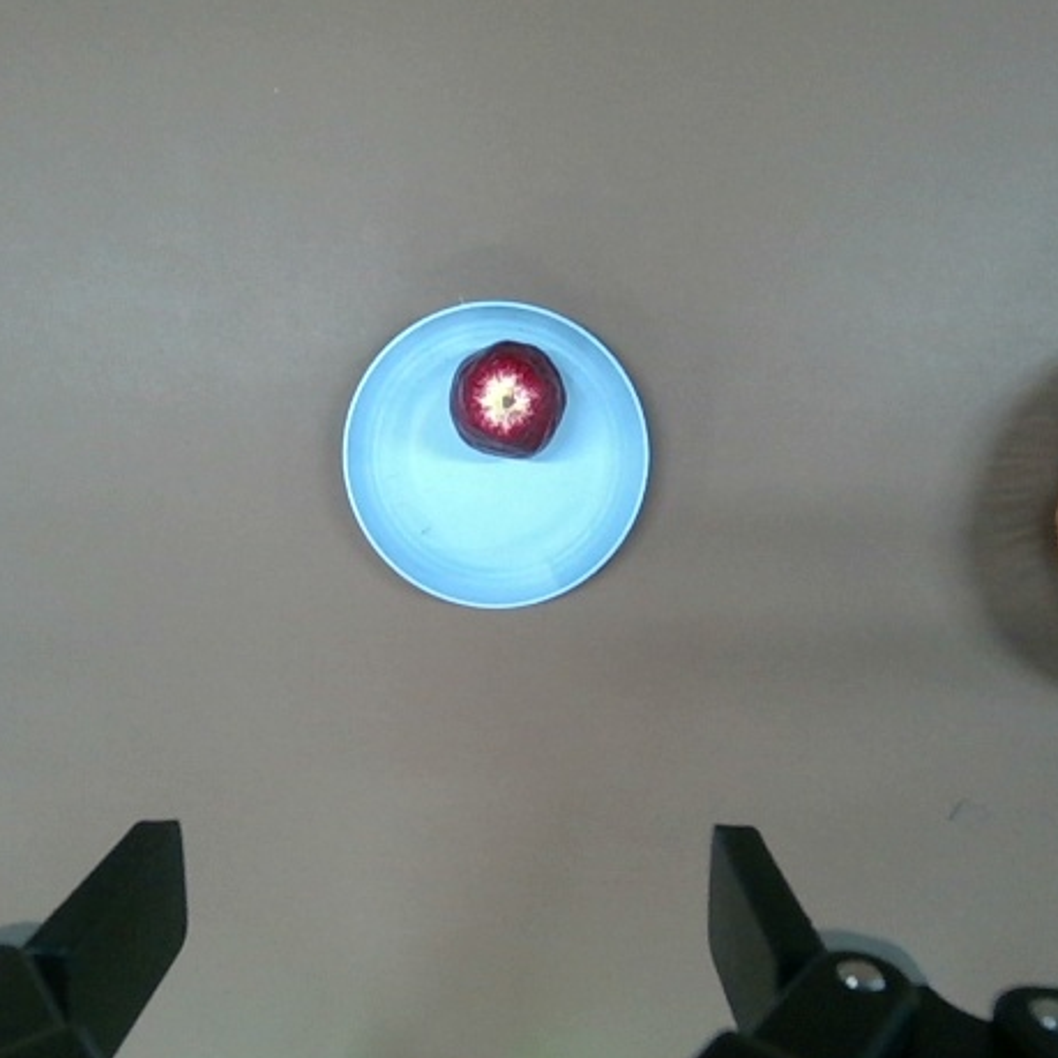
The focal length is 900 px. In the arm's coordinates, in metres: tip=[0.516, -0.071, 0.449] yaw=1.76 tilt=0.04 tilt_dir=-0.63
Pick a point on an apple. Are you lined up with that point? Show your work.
Apple: at (508, 397)
Spot straight below the gripper: (508, 555)
Gap right in the image ≈ 0.003 m
Gap up in the image ≈ 0.103 m
Image right, in the arm's axes = (cos(yaw), sin(yaw)) = (cos(1.76), sin(1.76)) = (-0.188, 0.982)
Image up, in the arm's axes = (-sin(yaw), cos(yaw)) = (-0.982, -0.188)
Move = gap right × image right + gap up × image up = 0.003 × (-0.188, 0.982) + 0.103 × (-0.982, -0.188) = (-0.102, -0.016) m
Goal = tip + move = (0.516, -0.071) + (-0.102, -0.016) = (0.414, -0.087) m
Length of the move = √((-0.102)² + (-0.016)²) = 0.103 m
Lined up (within 0.02 m)? 0.103 ≥ 0.02, so no
